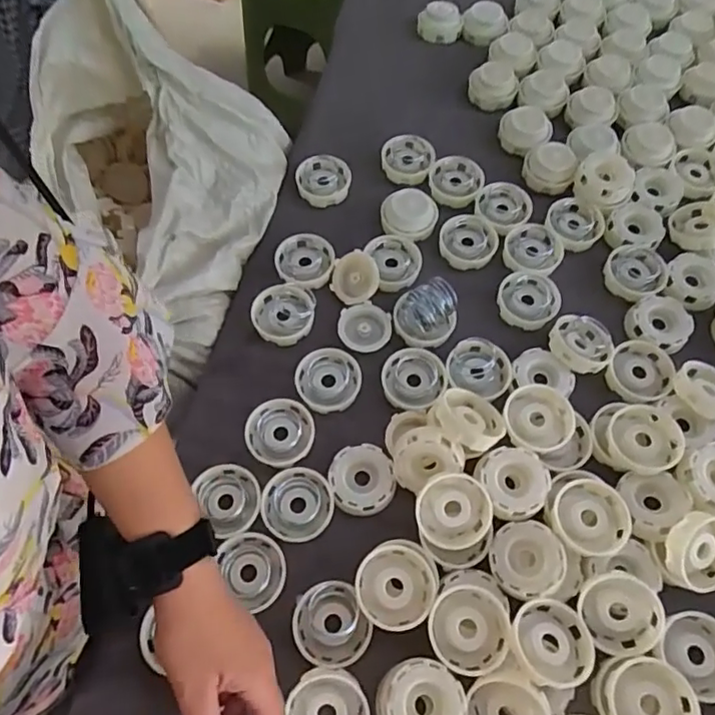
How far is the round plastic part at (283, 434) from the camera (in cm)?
56.6
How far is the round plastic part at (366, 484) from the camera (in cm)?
54.8
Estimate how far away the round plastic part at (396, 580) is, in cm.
48.8
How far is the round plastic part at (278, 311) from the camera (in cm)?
62.6
